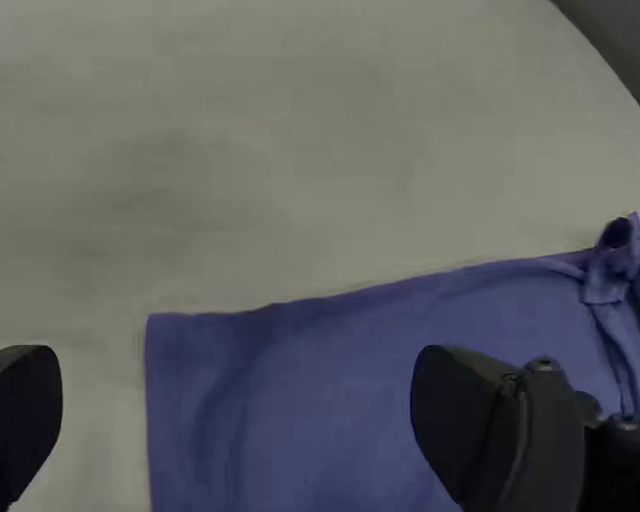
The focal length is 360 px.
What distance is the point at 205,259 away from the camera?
188 mm

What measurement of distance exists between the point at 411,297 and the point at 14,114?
0.30 m

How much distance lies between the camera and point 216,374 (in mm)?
165

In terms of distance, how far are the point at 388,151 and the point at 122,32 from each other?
0.25m

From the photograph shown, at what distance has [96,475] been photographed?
128 mm

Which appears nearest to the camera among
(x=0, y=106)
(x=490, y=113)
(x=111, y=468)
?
(x=111, y=468)

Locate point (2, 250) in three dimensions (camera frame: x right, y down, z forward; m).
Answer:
(-0.171, 0.007, 0.145)

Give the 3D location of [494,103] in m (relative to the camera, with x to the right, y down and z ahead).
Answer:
(0.208, -0.158, 0.362)

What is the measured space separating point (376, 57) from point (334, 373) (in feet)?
0.97

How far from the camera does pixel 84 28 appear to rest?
22.5cm

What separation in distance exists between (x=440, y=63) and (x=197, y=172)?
1.029 feet

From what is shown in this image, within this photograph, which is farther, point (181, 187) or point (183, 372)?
point (181, 187)

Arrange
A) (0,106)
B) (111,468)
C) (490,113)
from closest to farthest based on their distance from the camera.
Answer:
(111,468)
(0,106)
(490,113)

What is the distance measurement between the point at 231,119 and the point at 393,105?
0.488ft

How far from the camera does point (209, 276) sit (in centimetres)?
18.5

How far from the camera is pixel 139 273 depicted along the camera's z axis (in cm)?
17.2

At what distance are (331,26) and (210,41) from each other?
0.14 meters

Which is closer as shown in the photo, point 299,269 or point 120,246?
point 120,246

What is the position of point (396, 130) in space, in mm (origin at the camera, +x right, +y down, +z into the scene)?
(66, -99, 282)

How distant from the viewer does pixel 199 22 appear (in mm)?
270

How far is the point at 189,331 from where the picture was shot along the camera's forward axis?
0.17 metres

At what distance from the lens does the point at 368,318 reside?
0.20m

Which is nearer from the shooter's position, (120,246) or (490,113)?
(120,246)
